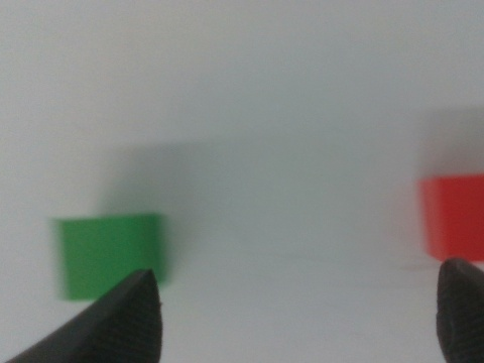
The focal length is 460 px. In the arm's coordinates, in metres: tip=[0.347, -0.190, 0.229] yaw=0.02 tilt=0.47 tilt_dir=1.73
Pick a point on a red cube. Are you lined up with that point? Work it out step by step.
Red cube: pixel (473, 203)
Where the gripper would land: (321, 247)
Offset right in the picture ≈ 0.083 m
Offset up in the picture ≈ 0.024 m
Picture right, in the arm's axes = (cos(yaw), sin(yaw)) = (cos(0.02), sin(0.02)) = (1.000, 0.020)
Picture up, in the arm's axes = (-sin(yaw), cos(yaw)) = (-0.020, 1.000)
Move = offset right × picture right + offset up × picture up = 0.083 × (1.000, 0.020) + 0.024 × (-0.020, 1.000) = (0.083, 0.026) m
New position = tip + move = (0.347, -0.190) + (0.083, 0.026) = (0.430, -0.164) m
Length of the move = √(0.083² + 0.026²) = 0.087 m
Lined up (within 0.02 m)? 0.087 ≥ 0.02, so no
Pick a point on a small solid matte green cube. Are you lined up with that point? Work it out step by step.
Small solid matte green cube: pixel (112, 245)
Where the gripper would land: (321, 247)
Offset right in the picture ≈ -0.123 m
Offset up in the picture ≈ 0.009 m
Picture right, in the arm's axes = (cos(yaw), sin(yaw)) = (cos(0.02), sin(0.02)) = (1.000, 0.020)
Picture up, in the arm's axes = (-sin(yaw), cos(yaw)) = (-0.020, 1.000)
Move = offset right × picture right + offset up × picture up = -0.123 × (1.000, 0.020) + 0.009 × (-0.020, 1.000) = (-0.123, 0.007) m
New position = tip + move = (0.347, -0.190) + (-0.123, 0.007) = (0.224, -0.183) m
Length of the move = √((-0.123)² + 0.007²) = 0.123 m
Lined up (within 0.02 m)? 0.123 ≥ 0.02, so no
